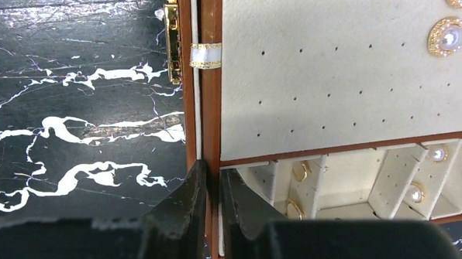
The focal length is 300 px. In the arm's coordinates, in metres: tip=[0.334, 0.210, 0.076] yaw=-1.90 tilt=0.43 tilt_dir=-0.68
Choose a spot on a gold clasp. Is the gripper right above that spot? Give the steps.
Gold clasp: pixel (171, 39)
Going straight down, the gripper lands at: (213, 166)
Error right in the picture ≈ -0.015 m
Error up in the picture ≈ 0.060 m
Picture right, in the arm's axes = (cos(yaw), sin(yaw)) = (cos(-1.90), sin(-1.90)) = (-0.323, -0.946)
Picture up, in the arm's axes = (-sin(yaw), cos(yaw)) = (0.946, -0.323)
Move = error right * picture right + error up * picture up = -0.015 * (-0.323, -0.946) + 0.060 * (0.946, -0.323) = (0.062, -0.005) m
Goal = tip + move = (0.334, 0.210) + (0.062, -0.005) = (0.396, 0.205) m
Length of the move = sqrt(0.062^2 + (-0.005)^2) = 0.062 m
Lined up (within 0.02 m)? 0.062 >= 0.02, so no
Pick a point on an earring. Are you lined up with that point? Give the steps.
Earring: pixel (446, 36)
Going straight down, the gripper lands at: (213, 166)
Error right in the picture ≈ 0.096 m
Error up in the picture ≈ 0.061 m
Picture right, in the arm's axes = (cos(yaw), sin(yaw)) = (cos(-1.90), sin(-1.90)) = (-0.323, -0.946)
Picture up, in the arm's axes = (-sin(yaw), cos(yaw)) = (0.946, -0.323)
Move = error right * picture right + error up * picture up = 0.096 * (-0.323, -0.946) + 0.061 * (0.946, -0.323) = (0.027, -0.111) m
Goal = tip + move = (0.334, 0.210) + (0.027, -0.111) = (0.361, 0.099) m
Length of the move = sqrt(0.027^2 + (-0.111)^2) = 0.114 m
Lined up (within 0.02 m)? 0.114 >= 0.02, so no
